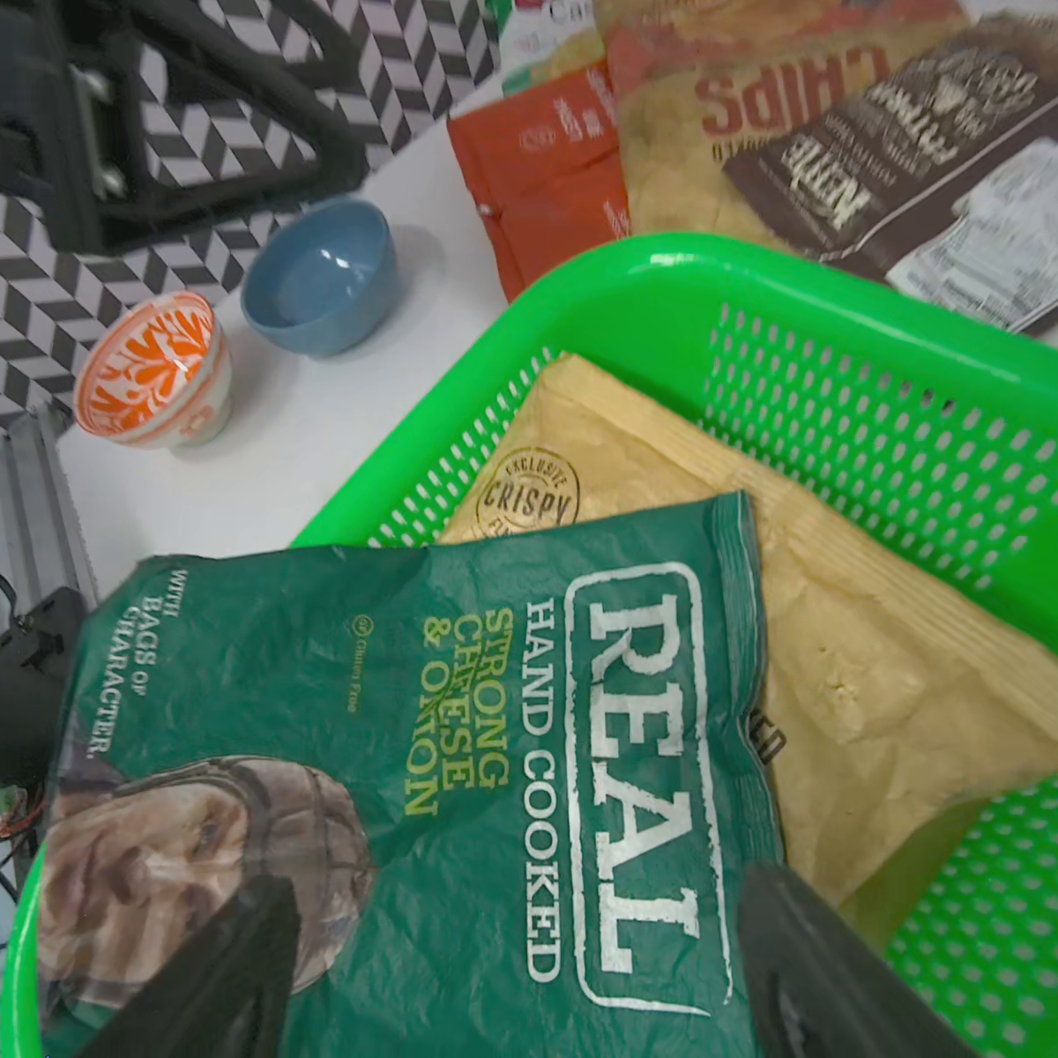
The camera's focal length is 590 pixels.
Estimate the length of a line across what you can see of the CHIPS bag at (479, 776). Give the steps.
Actual size ~ 22.6 cm
Endpoints: (55, 776), (763, 776)
Size in the image = 763 - 55 = 708 px
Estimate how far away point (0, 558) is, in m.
0.45
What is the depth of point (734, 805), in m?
0.18
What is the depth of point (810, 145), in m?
0.33
